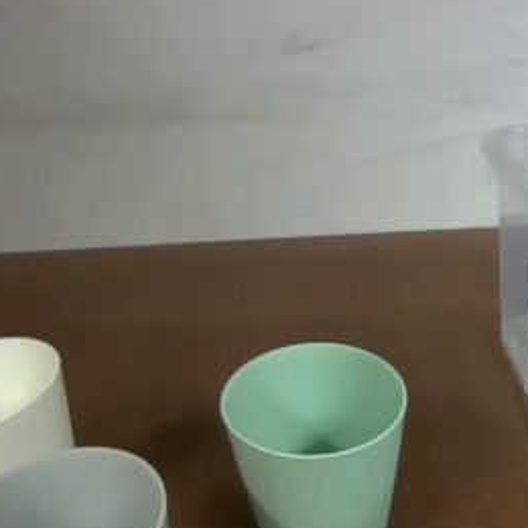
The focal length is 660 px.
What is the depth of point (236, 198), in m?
0.61
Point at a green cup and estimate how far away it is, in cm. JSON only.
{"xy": [315, 397], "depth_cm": 31.4}
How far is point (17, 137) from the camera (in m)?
0.59
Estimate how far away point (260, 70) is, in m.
0.56
